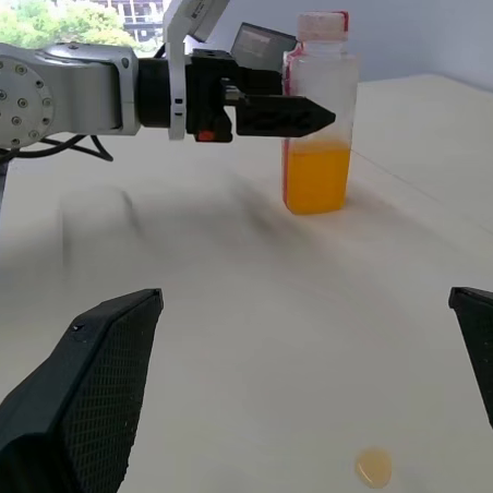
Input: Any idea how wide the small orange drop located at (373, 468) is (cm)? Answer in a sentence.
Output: It's about 1.7 cm across.
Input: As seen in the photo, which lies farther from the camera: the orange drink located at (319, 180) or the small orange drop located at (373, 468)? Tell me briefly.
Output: The orange drink, I'd say.
